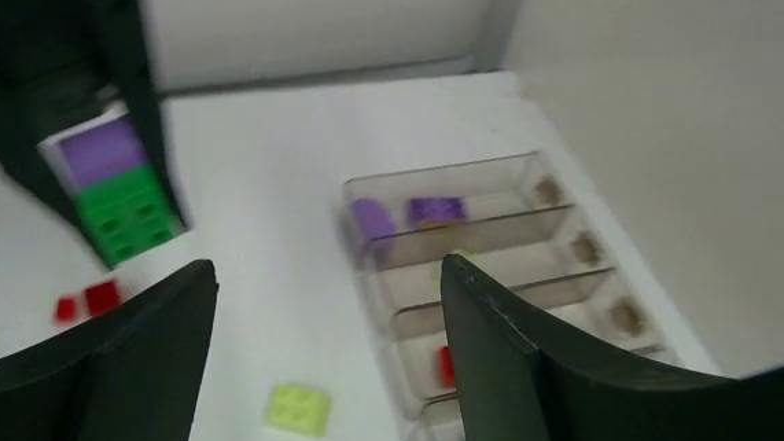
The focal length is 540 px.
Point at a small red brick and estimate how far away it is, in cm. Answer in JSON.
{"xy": [102, 297], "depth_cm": 49.2}
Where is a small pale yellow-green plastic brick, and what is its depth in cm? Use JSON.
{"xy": [300, 408], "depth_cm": 44.6}
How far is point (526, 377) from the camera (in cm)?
8.1
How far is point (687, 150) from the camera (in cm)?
51.8
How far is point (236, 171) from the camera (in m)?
0.633
